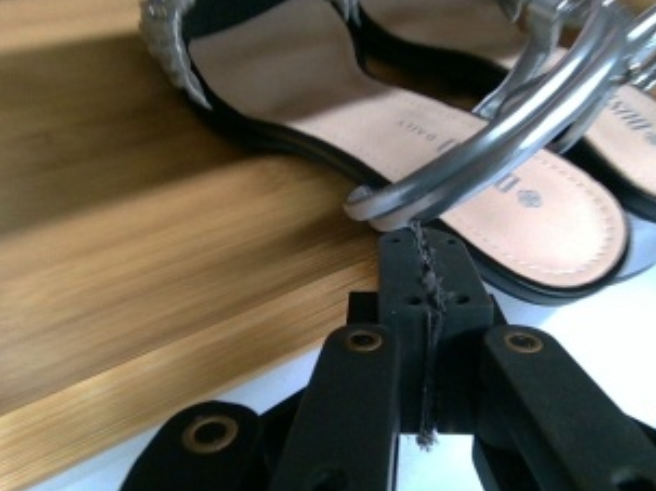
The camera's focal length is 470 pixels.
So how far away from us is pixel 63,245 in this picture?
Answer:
0.172m
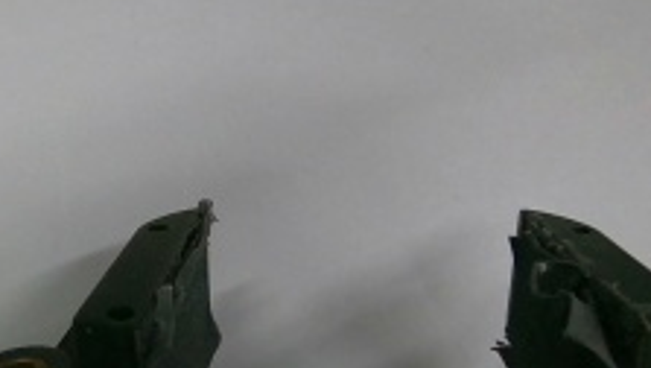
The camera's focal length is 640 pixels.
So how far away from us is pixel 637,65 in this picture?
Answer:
0.182m
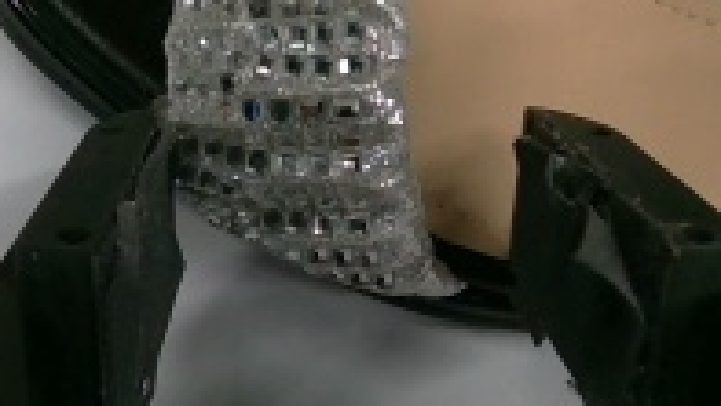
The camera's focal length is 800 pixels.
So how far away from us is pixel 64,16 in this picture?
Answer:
0.118m
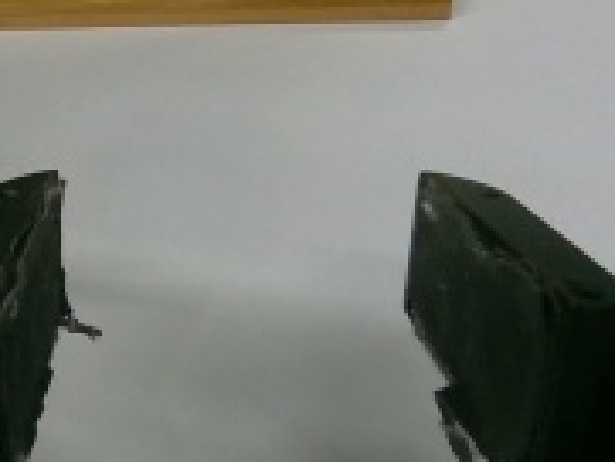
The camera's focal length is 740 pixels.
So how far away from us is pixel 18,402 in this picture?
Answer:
0.073m
